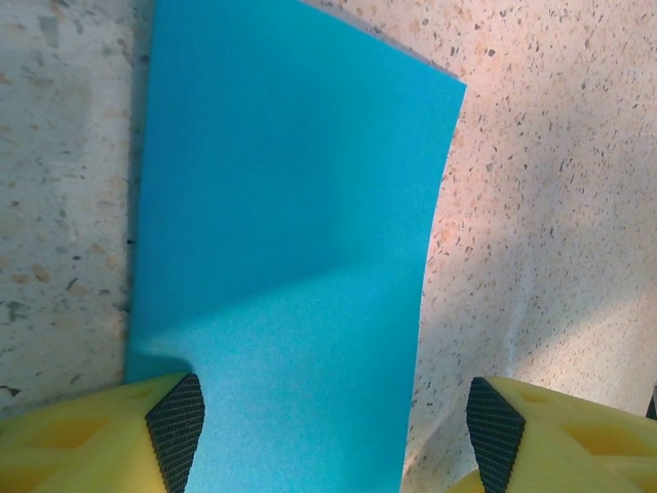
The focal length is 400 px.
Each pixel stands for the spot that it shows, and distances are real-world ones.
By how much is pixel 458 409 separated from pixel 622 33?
0.197m

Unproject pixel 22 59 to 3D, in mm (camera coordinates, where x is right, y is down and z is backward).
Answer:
(-48, -29, -62)

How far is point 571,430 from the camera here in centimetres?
6.5

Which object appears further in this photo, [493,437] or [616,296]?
[616,296]

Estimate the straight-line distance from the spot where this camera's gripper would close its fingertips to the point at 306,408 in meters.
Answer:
0.030

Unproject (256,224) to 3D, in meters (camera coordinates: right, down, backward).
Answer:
(-0.017, -0.005, -0.094)

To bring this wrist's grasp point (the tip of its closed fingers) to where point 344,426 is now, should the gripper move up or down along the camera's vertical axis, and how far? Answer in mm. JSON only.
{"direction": "down", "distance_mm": 25}

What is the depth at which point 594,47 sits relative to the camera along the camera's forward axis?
17.9cm

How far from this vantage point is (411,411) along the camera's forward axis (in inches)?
6.18

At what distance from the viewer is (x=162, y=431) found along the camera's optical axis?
0.252ft

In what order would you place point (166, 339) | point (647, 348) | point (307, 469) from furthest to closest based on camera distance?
point (647, 348), point (307, 469), point (166, 339)

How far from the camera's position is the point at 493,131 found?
0.145 metres

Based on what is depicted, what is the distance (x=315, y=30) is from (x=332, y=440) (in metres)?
0.119

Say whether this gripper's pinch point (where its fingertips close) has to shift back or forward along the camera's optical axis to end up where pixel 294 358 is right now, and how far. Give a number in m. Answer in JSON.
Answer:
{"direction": "forward", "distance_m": 0.018}

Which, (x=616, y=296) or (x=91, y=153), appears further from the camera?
(x=616, y=296)

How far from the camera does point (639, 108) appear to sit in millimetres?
230

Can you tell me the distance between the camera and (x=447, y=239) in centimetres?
14.4

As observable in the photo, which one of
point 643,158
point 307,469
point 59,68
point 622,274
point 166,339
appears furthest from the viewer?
point 622,274

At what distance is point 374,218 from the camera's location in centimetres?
11.8

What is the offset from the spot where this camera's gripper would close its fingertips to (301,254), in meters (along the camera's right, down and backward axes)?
(-0.008, -0.032, -0.011)

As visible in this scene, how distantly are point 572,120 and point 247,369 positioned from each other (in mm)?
179

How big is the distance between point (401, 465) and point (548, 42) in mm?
177

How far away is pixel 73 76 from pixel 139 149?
15 mm

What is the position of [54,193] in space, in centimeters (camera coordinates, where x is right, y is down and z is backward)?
(-4.7, -0.9, -6.9)

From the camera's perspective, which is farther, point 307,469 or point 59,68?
point 307,469

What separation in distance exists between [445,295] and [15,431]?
0.424 feet

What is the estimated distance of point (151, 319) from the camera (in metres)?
0.084
